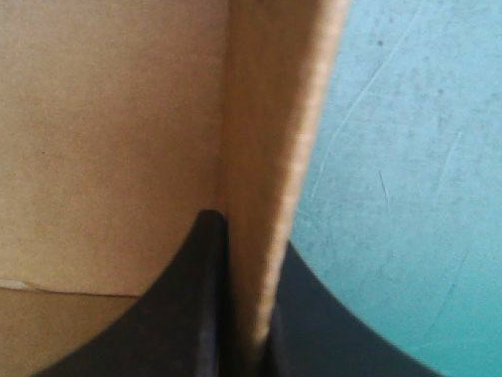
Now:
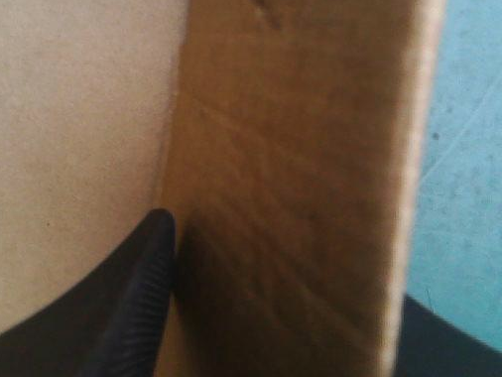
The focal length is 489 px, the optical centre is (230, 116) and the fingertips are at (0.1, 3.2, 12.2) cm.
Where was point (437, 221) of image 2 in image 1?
[384, 115]
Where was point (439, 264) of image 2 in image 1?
[389, 151]
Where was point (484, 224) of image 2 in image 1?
[424, 116]
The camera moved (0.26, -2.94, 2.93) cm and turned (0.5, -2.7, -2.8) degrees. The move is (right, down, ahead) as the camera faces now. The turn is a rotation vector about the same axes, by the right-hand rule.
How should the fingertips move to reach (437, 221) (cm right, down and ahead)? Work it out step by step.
Same point in image 1: (384, 115)
Lens distortion: small
Without the rotation = (384, 115) rotated by (-0.5, 2.7, 2.8) degrees = (409, 128)
Parallax in y = 128 - 221 = -93 px
Pixels from centre = 128 - 116 = 12 px
Depth = (focal length * move down - pixels from centre * move ahead) / parallax = (489 * (-2.94) - 12 * 2.93) / (-93) = (-1437.66 - 35.16) / (-93) = -1472.82 / (-93) = 15.8 cm
Right of the camera = (x - centre x) * depth / focal length = (437 - 230) * 15.8 / 489 = 6.7 cm
Down from the camera = (y - centre y) * depth / focal length = (221 - 116) * 15.8 / 489 = 3.4 cm
Offset = (right, down, depth) - fingertips = (6.7, 3.4, 15.8) - (0.1, 3.2, 12.2) = (6.6, 0.2, 3.6) cm
Between the fingers? no
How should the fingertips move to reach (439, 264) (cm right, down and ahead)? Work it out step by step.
Same point in image 1: (389, 151)
Lens distortion: small
Without the rotation = (389, 151) rotated by (-0.5, 2.7, 2.8) degrees = (413, 164)
Parallax in y = 164 - 264 = -100 px
Pixels from centre = 164 - 116 = 48 px
Depth = (focal length * move down - pixels from centre * move ahead) / parallax = (489 * (-2.94) - 48 * 2.93) / (-100) = (-1437.66 - 140.64) / (-100) = -1578.3 / (-100) = 15.8 cm
Right of the camera = (x - centre x) * depth / focal length = (439 - 230) * 15.8 / 489 = 6.8 cm
Down from the camera = (y - centre y) * depth / focal length = (264 - 116) * 15.8 / 489 = 4.8 cm
Offset = (right, down, depth) - fingertips = (6.8, 4.8, 15.8) - (0.1, 3.2, 12.2) = (6.7, 1.6, 3.6) cm
Between the fingers? no
